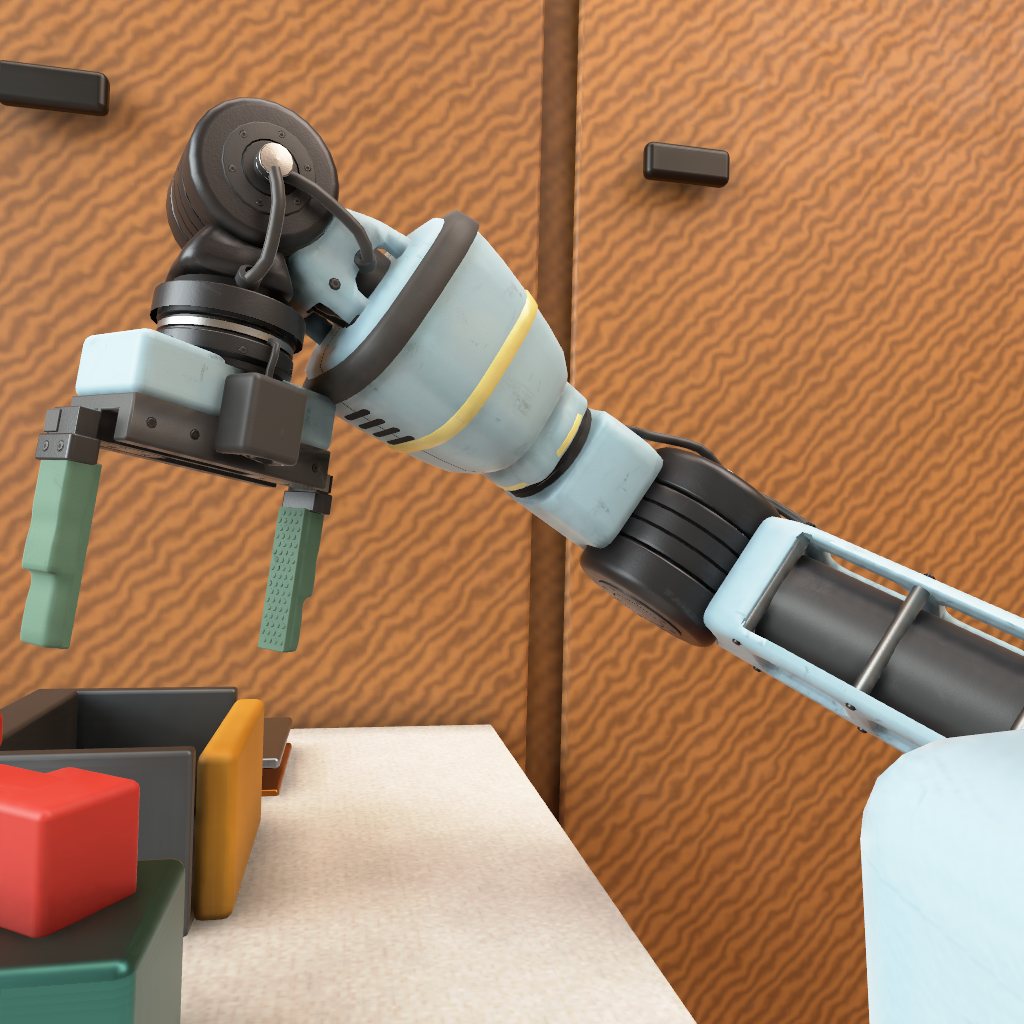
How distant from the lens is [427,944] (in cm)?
41.1

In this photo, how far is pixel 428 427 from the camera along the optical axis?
1.336 feet

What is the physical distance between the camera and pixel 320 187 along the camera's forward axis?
14.50 inches

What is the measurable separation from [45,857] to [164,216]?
71.1 centimetres

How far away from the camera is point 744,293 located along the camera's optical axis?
0.939 m

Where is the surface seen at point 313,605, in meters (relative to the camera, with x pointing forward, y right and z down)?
(0.839, -0.207, 0.098)

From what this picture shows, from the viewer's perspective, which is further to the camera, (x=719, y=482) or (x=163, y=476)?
(x=163, y=476)

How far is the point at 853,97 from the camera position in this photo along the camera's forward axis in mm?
971

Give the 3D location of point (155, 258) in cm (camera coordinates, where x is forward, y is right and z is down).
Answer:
(81.4, -36.1, -25.7)

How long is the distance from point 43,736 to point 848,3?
1.128 meters

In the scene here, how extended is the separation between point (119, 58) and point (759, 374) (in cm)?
75.8

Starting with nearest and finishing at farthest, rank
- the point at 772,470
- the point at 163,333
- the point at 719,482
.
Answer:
the point at 163,333 < the point at 719,482 < the point at 772,470

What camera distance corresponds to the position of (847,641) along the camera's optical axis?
1.324 ft

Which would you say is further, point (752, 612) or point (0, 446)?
point (0, 446)

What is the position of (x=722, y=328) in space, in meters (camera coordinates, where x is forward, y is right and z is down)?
(0.933, 0.244, -0.213)

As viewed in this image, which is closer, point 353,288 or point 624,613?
point 353,288

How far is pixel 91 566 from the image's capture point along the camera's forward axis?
2.619 ft

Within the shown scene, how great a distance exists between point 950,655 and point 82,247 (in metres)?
0.830

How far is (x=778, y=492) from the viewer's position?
0.944m

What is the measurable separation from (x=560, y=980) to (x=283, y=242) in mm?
369

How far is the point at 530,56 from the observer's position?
893 millimetres

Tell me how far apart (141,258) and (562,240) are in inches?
17.62

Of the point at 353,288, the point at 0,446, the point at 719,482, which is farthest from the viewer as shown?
the point at 0,446
